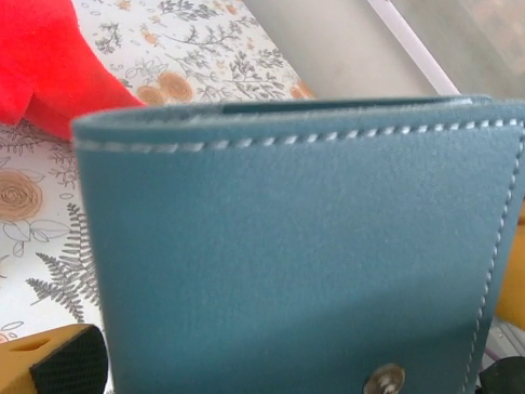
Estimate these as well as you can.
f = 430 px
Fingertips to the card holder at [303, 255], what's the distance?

My estimate: 38mm.

